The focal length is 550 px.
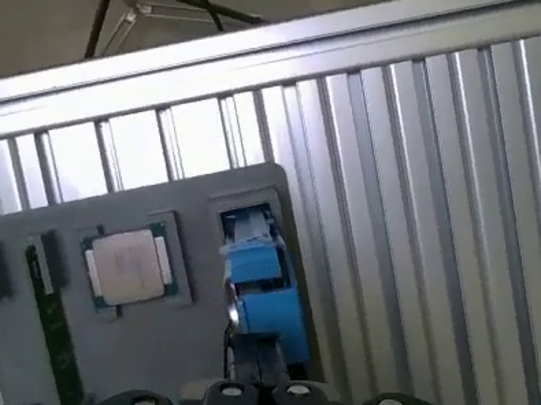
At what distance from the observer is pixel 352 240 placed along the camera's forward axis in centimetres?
34.7

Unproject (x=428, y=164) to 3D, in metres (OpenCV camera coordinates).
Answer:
(0.097, -0.023, 0.348)

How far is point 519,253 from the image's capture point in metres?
0.354

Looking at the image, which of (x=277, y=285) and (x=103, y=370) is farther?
(x=103, y=370)

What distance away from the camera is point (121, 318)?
331mm

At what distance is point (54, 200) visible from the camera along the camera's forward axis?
0.329m

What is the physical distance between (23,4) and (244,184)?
966 mm

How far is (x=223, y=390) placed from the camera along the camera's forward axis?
11.0 cm

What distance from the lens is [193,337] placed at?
0.336 meters

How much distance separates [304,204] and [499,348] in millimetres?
154

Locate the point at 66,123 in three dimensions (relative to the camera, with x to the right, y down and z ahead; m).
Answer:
(-0.127, -0.049, 0.325)

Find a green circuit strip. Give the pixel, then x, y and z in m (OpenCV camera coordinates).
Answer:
(54, 335), at (-0.128, 0.080, 0.311)

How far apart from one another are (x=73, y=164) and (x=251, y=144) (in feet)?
0.366

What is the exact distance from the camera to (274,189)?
1.074ft

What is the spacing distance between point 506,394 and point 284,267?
0.773ft

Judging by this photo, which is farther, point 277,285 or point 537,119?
point 537,119

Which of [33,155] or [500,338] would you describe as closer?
[33,155]

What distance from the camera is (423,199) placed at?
347 mm
